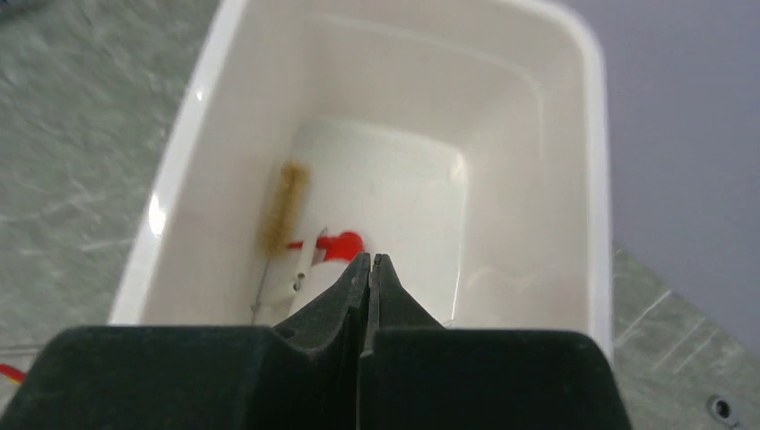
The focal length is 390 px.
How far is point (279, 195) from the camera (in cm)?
34.5
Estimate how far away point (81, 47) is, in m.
0.376
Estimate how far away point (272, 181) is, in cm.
32.8
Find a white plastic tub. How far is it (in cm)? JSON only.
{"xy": [431, 98], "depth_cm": 35.2}
